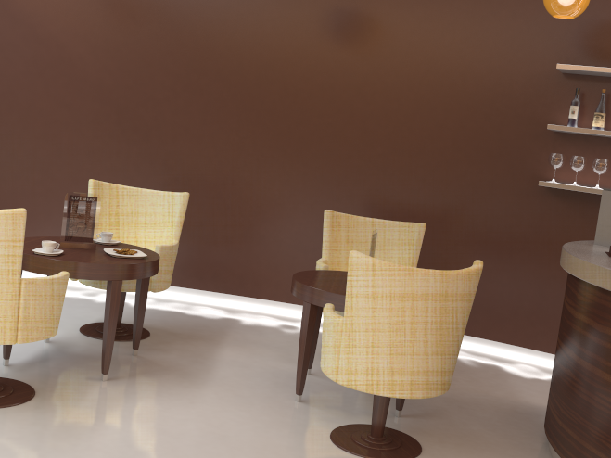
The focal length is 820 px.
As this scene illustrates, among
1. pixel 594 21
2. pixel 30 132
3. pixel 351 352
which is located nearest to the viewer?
pixel 351 352

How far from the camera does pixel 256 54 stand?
6.78 meters

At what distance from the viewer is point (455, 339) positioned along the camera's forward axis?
3.99m

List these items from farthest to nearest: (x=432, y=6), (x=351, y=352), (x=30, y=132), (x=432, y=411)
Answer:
(x=30, y=132)
(x=432, y=6)
(x=432, y=411)
(x=351, y=352)

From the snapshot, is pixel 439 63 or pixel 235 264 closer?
pixel 439 63

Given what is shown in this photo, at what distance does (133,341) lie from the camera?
5259mm

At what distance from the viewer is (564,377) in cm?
421

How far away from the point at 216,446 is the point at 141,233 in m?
2.39

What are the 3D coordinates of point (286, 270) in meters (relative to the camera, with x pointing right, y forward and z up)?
(-0.16, 6.93, -0.35)

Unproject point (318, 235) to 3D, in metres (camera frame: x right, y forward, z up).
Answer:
(0.11, 6.85, -0.06)

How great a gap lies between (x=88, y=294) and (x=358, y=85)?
2791 mm

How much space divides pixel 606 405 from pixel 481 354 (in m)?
2.67

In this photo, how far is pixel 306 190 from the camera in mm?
6832

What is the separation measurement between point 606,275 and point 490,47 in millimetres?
3077

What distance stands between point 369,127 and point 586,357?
3.19m

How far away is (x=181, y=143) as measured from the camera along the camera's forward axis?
692 centimetres

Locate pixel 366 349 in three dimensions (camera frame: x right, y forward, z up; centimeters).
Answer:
(29, 389, -57)

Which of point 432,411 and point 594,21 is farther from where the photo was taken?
point 594,21

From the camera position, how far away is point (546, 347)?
6.33m

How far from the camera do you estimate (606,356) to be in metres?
3.80

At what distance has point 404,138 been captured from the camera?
261 inches

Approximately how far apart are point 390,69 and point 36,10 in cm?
298

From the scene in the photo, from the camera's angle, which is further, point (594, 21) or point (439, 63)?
point (439, 63)
